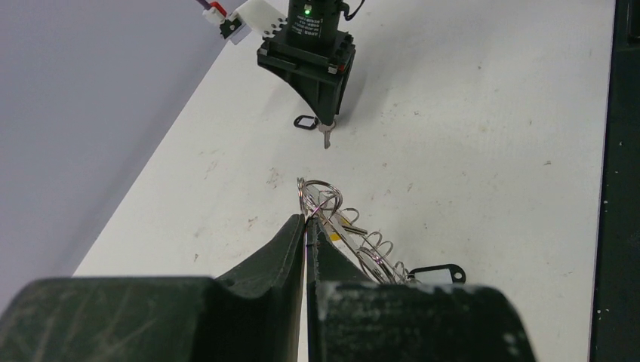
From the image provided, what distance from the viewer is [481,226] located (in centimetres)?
29.3

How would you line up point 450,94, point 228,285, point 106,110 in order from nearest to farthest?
1. point 228,285
2. point 450,94
3. point 106,110

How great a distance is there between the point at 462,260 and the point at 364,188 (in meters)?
0.131

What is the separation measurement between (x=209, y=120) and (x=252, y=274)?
594mm

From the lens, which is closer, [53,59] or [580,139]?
[580,139]

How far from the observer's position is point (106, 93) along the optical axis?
2.033 ft

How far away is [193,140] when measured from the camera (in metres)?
0.614

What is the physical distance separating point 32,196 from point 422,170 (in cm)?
63.0

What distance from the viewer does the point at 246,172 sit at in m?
0.490

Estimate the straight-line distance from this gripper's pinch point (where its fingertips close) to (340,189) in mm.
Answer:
243

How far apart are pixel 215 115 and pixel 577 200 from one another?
1.844ft

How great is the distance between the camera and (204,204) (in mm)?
498

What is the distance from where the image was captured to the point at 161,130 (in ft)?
2.356

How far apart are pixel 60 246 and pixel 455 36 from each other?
2.433 feet

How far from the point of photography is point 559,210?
269mm

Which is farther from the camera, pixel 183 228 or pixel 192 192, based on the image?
pixel 192 192

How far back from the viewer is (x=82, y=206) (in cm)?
61.4

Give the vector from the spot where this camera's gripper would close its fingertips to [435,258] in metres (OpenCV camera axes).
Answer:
(0.112, 0.050, 0.148)

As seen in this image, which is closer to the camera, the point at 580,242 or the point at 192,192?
the point at 580,242

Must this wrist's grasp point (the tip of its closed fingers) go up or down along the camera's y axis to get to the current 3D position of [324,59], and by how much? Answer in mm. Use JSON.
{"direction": "up", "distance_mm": 153}

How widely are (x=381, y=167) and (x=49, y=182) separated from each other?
1.886 feet

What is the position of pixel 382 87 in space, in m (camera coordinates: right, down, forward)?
(0.087, -0.134, 0.446)

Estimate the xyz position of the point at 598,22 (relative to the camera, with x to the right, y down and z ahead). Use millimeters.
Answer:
(296, -172, 342)

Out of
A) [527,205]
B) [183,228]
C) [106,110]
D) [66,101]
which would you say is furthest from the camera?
[106,110]

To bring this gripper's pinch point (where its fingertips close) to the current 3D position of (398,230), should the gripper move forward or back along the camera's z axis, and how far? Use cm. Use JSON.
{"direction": "forward", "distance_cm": 17.9}

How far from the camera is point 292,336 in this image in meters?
0.097

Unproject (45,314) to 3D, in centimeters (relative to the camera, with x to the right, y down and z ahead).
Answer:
(-2.7, 1.3, 3.2)
